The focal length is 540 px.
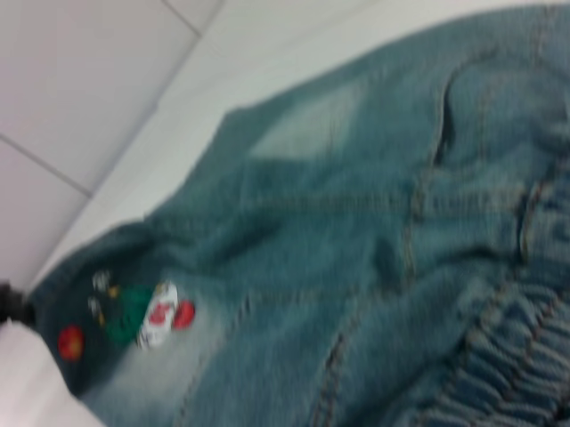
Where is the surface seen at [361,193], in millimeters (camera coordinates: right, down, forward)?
(44, -13, 334)

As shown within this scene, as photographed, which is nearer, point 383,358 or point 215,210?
point 383,358

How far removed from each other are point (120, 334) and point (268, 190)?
0.20m

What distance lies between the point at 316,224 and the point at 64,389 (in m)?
0.33

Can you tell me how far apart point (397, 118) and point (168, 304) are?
0.24m

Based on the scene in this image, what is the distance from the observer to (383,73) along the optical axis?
422 mm

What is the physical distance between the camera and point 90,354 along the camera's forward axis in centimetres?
48.3

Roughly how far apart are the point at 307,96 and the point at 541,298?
343 mm

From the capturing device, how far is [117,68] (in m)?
0.97

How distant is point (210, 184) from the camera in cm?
48.8

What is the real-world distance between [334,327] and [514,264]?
0.11 m

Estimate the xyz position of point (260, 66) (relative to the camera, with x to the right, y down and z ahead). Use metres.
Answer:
(-0.038, -0.193, 0.703)

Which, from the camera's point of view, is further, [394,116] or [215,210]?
[215,210]

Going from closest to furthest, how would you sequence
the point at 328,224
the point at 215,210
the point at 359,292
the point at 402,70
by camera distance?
the point at 359,292 → the point at 328,224 → the point at 402,70 → the point at 215,210

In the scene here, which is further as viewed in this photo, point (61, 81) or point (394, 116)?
point (61, 81)

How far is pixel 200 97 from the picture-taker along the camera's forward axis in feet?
2.69

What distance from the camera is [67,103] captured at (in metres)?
0.92

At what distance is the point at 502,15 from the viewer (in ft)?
1.16

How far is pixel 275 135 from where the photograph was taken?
0.52 meters

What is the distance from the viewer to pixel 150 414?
38.2cm

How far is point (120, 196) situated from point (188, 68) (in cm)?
31.3

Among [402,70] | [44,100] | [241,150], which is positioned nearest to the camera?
[402,70]

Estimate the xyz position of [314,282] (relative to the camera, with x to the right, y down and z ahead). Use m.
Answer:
(0.016, 0.043, 0.339)
